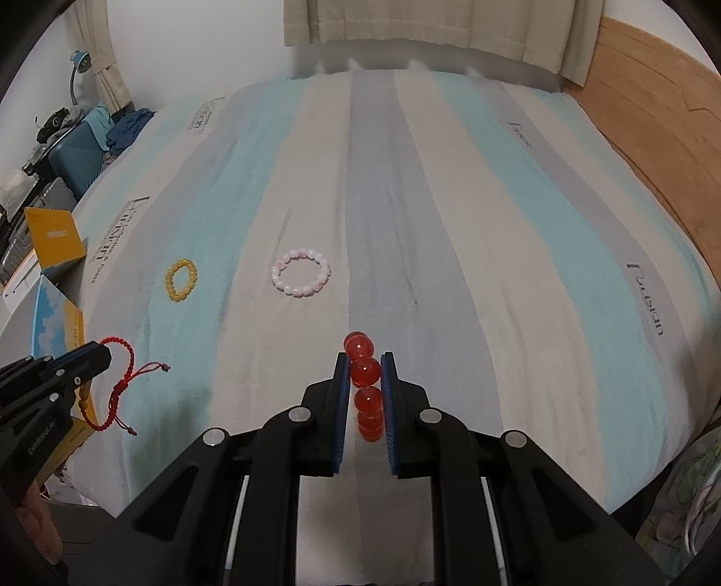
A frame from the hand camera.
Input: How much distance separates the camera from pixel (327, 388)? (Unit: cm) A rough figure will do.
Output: 10
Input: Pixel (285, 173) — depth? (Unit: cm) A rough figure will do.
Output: 47
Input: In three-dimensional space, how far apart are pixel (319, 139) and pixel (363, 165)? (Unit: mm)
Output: 160
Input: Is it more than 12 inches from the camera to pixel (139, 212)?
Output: Yes
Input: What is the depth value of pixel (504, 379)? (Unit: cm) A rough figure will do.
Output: 26
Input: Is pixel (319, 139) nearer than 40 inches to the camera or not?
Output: Yes
